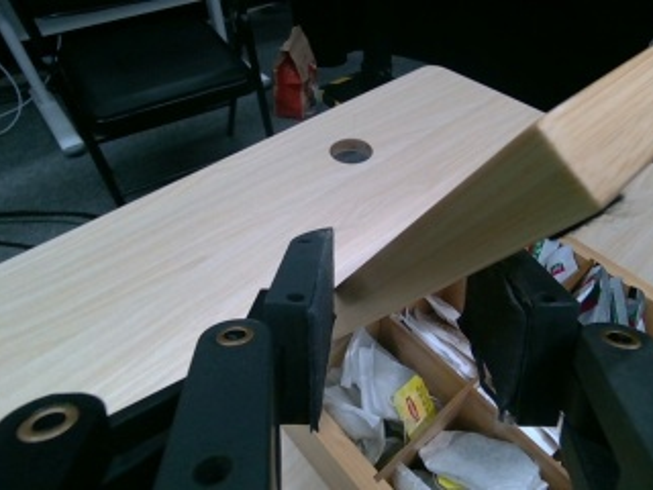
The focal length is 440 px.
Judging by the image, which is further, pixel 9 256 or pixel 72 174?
pixel 72 174

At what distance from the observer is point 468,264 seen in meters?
0.072

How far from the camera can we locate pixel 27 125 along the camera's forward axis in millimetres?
1724

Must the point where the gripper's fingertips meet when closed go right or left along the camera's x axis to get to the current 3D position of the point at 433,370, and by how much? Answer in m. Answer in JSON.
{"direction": "right", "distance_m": 0.043}

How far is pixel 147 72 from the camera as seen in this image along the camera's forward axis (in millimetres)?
1087

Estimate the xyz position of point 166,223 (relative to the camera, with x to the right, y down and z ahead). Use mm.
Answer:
(-153, -21, 440)

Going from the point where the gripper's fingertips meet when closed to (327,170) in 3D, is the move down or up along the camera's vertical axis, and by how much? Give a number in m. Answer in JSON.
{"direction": "up", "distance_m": 0.089}

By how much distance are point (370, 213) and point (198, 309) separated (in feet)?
0.603

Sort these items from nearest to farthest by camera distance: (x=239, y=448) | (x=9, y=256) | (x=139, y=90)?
(x=239, y=448), (x=139, y=90), (x=9, y=256)

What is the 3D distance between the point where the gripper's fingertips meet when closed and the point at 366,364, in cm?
15.1

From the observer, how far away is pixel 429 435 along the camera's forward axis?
0.234 meters

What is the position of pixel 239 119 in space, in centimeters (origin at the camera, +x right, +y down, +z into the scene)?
(-32.7, -47.9, 172.4)

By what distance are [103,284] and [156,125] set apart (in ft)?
2.528

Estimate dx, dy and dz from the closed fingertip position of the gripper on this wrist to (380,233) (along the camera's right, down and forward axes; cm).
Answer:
(3.3, -1.8, 31.0)

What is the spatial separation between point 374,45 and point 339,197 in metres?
1.283

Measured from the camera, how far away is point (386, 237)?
0.418 meters

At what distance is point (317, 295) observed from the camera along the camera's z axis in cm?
8.2

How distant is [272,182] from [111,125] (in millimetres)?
706

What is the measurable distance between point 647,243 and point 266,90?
1631 millimetres

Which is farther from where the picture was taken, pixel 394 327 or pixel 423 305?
pixel 423 305

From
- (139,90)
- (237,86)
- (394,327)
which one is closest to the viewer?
(394,327)

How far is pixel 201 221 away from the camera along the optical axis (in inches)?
17.39

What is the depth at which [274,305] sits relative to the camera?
76mm

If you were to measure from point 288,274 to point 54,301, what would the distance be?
370mm

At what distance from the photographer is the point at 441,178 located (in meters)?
0.474

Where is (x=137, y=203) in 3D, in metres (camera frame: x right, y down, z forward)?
(-0.189, -0.042, 0.464)

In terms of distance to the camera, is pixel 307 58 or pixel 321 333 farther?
pixel 307 58
